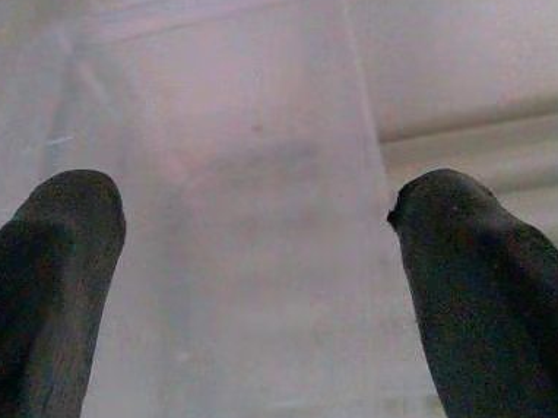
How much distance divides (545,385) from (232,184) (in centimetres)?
30.9

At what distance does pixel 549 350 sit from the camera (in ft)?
0.219

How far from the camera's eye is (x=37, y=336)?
0.062 m

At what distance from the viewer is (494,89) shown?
315 millimetres

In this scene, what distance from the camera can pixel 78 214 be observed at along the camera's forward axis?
83 millimetres

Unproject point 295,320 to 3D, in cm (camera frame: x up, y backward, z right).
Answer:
(-5.8, -31.6, 0.8)

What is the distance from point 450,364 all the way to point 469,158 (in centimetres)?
27.5

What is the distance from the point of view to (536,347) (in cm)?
6.8

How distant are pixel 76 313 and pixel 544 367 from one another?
2.14 inches

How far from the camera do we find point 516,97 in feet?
1.055

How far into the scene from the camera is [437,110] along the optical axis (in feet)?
1.065

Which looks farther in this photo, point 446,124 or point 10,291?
point 446,124

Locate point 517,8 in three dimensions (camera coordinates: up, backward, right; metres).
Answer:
(0.090, -0.269, 0.106)

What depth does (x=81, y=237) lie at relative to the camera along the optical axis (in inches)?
3.10

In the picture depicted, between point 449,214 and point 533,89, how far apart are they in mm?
262

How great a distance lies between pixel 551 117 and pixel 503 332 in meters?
0.302

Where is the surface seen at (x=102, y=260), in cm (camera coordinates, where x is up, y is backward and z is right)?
(-0.8, -8.8, -2.7)

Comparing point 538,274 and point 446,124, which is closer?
point 538,274

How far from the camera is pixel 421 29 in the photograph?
0.899 ft
